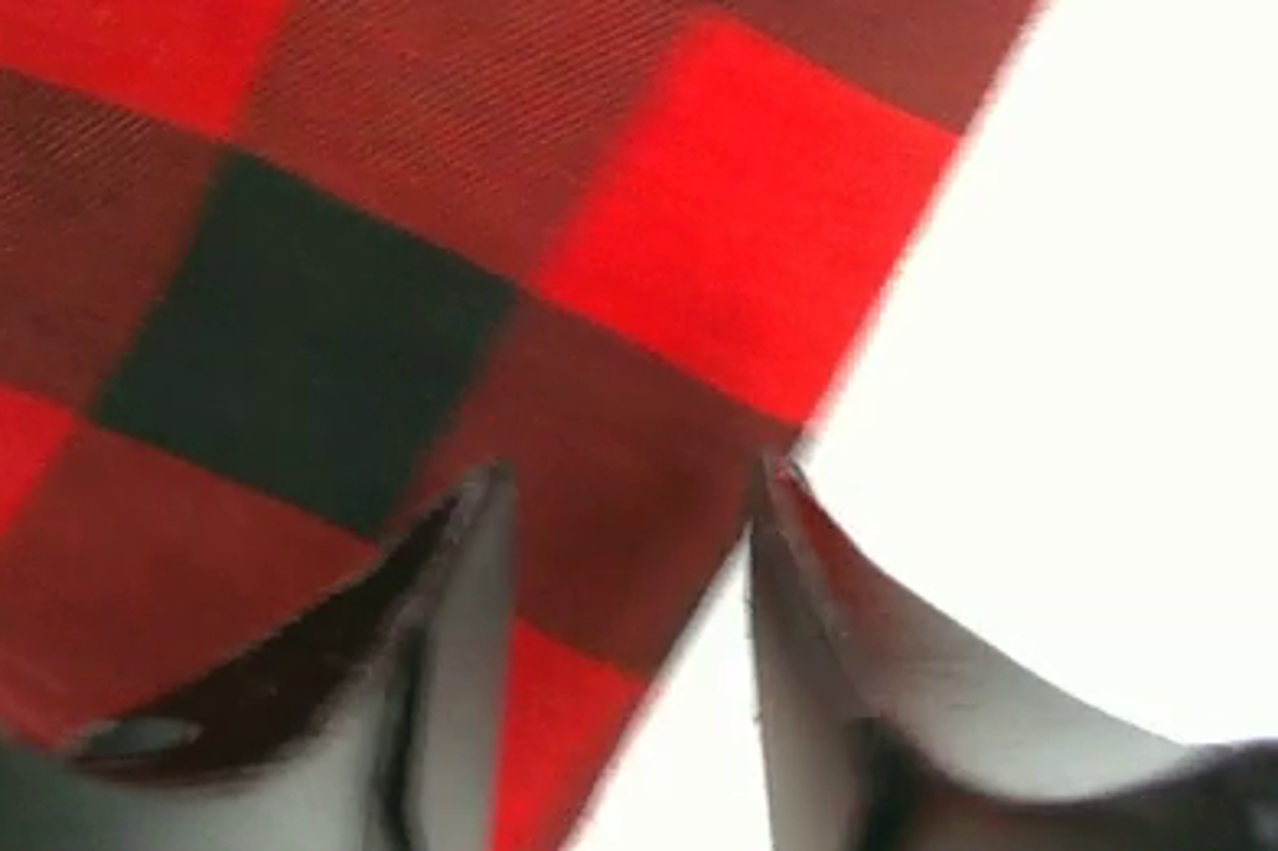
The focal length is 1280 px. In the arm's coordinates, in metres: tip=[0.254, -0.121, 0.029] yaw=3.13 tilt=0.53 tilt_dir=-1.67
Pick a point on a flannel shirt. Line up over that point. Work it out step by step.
Flannel shirt: at (239, 40)
Going straight down, the gripper lands at: (619, 445)
Gap right in the picture ≈ -0.041 m
Gap up in the picture ≈ 0.052 m
Picture right, in the arm's axes = (cos(yaw), sin(yaw)) = (cos(3.13), sin(3.13)) = (-1.000, 0.012)
Picture up, in the arm's axes = (-sin(yaw), cos(yaw)) = (-0.012, -1.000)
Move = gap right × picture right + gap up × picture up = -0.041 × (-1.000, 0.012) + 0.052 × (-0.012, -1.000) = (0.040, -0.052) m
New position = tip + move = (0.254, -0.121) + (0.040, -0.052) = (0.294, -0.173) m
Distance to move = √(0.040² + (-0.052)²) = 0.066 m
Lined up to begin with (within 0.02 m)? 0.066 ≥ 0.02, so no
